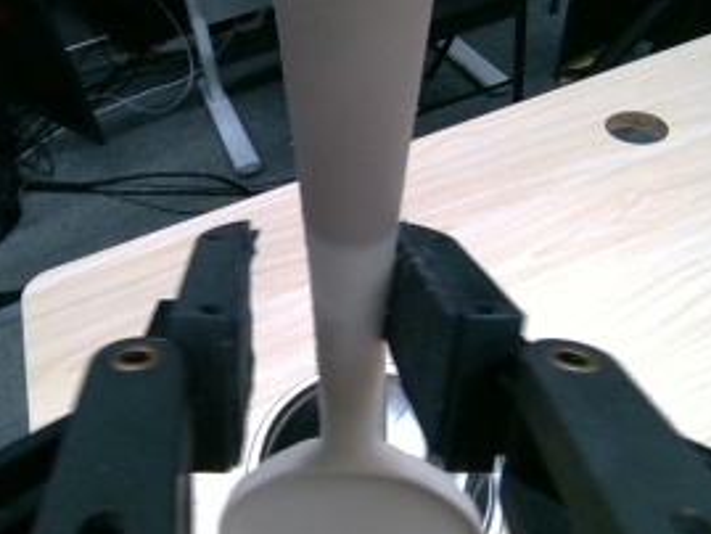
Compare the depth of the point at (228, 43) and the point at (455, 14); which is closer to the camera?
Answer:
the point at (455, 14)
